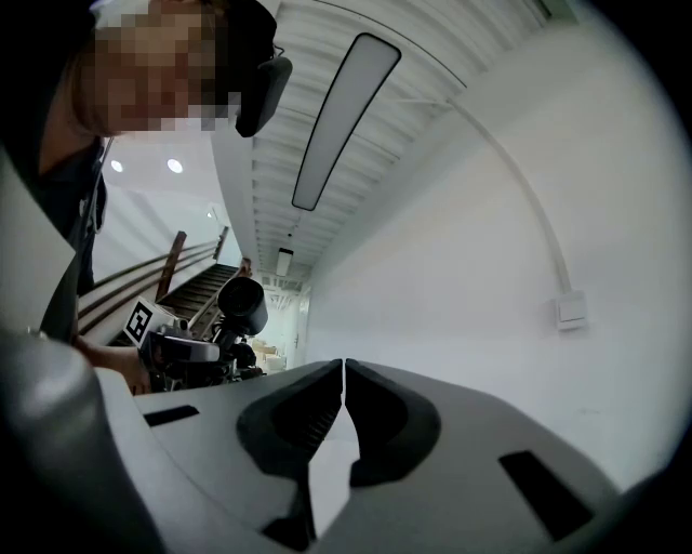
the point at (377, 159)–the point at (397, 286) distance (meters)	0.96
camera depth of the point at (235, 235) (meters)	2.01
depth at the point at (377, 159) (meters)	1.07
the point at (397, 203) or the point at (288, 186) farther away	point at (288, 186)
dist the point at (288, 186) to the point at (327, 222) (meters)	0.64
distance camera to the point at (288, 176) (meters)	1.27
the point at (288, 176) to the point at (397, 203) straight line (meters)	0.97
